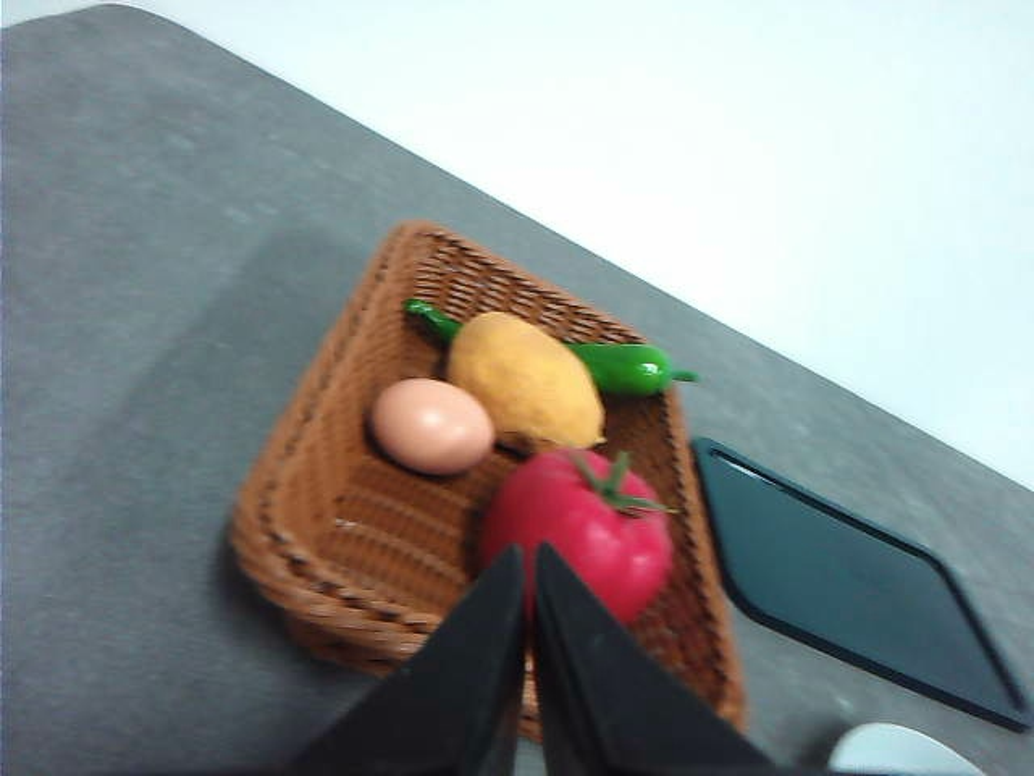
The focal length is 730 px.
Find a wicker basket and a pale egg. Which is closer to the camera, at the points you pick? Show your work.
Wicker basket: pixel (309, 558), depth ~ 21.8 cm
Pale egg: pixel (433, 427), depth ~ 33.1 cm
Depths: 21.8 < 33.1
Closer to the camera: wicker basket
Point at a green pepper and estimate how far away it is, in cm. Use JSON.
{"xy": [622, 367], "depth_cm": 43.2}
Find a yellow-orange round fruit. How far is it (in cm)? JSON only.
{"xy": [525, 380], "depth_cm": 36.8}
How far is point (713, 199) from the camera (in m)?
0.75
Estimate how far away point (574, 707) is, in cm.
8.2
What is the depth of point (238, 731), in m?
0.23
